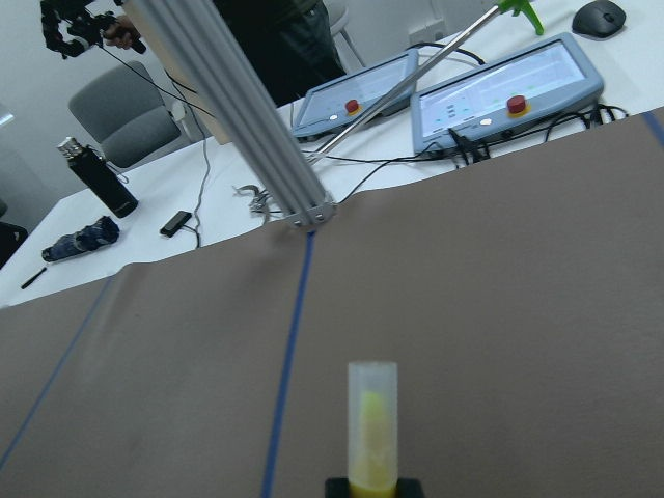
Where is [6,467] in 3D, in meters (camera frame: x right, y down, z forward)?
(-0.395, 0.267, 0.577)

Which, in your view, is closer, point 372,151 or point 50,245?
point 372,151

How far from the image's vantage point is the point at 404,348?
17.25 inches

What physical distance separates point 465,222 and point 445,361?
0.172 metres

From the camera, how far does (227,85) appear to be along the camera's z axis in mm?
514

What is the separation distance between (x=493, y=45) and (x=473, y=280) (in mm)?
738

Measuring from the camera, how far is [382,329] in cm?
46.4

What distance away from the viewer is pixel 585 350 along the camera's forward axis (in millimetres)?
361

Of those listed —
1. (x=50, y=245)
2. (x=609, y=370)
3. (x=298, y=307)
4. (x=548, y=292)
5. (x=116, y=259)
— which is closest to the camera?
(x=609, y=370)

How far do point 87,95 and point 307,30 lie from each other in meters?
1.484

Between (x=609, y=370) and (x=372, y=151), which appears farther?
(x=372, y=151)

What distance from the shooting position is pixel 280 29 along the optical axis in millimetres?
1422

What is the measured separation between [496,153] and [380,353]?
1.420 feet

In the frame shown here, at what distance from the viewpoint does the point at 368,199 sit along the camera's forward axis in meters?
0.628

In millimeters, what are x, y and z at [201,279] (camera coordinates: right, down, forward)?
(-184, 46, 676)

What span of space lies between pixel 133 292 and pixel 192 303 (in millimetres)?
154

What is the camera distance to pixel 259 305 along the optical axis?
57.6 centimetres

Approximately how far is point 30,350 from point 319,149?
0.618 metres

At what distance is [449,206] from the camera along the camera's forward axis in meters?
0.547

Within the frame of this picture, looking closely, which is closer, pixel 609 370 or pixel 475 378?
pixel 609 370

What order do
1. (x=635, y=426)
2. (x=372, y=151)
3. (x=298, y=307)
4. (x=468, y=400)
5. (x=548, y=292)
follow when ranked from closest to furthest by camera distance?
1. (x=635, y=426)
2. (x=468, y=400)
3. (x=548, y=292)
4. (x=298, y=307)
5. (x=372, y=151)

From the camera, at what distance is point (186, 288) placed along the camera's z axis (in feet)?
2.219

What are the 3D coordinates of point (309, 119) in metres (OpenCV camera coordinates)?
(-0.052, -0.292, 1.096)
